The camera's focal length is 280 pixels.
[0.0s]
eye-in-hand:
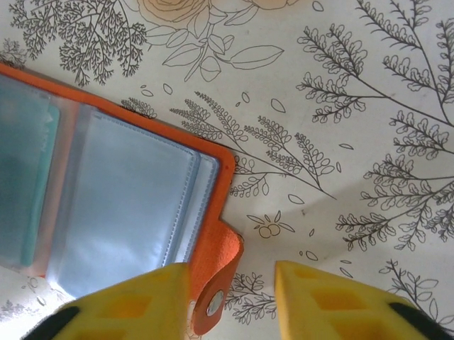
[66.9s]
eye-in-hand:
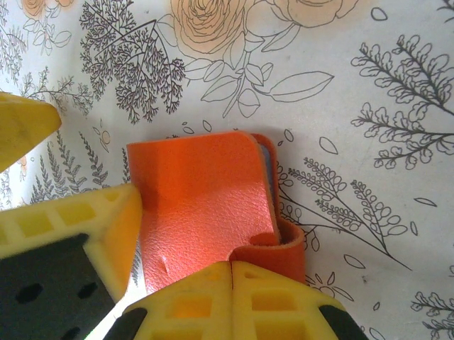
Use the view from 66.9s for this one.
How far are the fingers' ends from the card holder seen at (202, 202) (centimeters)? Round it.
3 centimeters.
